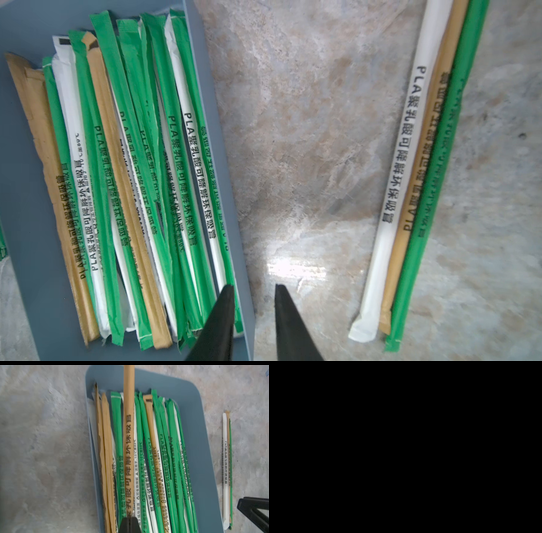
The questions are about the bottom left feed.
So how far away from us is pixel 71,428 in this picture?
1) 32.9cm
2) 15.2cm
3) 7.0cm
2)

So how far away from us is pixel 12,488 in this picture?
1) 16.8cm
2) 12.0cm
2)

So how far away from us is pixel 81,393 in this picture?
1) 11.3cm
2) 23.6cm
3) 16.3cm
3)

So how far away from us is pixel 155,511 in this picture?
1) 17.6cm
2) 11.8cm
1)

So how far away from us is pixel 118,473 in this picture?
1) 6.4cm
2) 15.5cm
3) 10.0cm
2)

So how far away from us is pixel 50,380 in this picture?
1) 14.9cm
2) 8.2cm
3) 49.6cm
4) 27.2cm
1)

